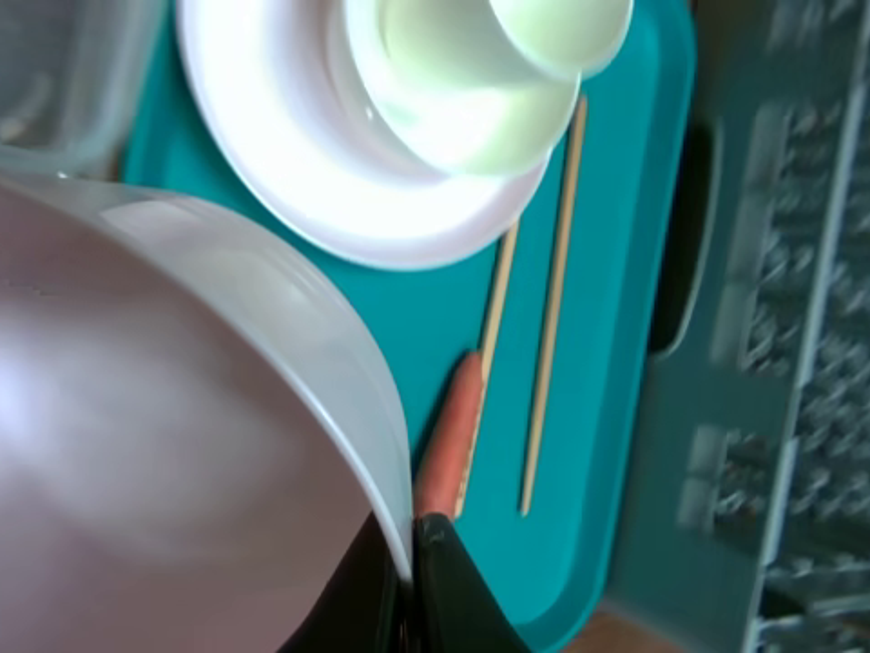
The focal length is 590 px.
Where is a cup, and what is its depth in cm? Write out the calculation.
Location: (466, 44)
Edges: (385, 44), (620, 44)
Size in pixels = 620 - 385 = 235 px
True size ≈ 9.3 cm
Depth = focal length * true size / size in pixels = 590 * 9.3 / 235 = 23.3 cm
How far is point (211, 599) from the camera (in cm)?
13.4
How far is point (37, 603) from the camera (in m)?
0.125
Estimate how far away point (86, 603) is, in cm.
12.9
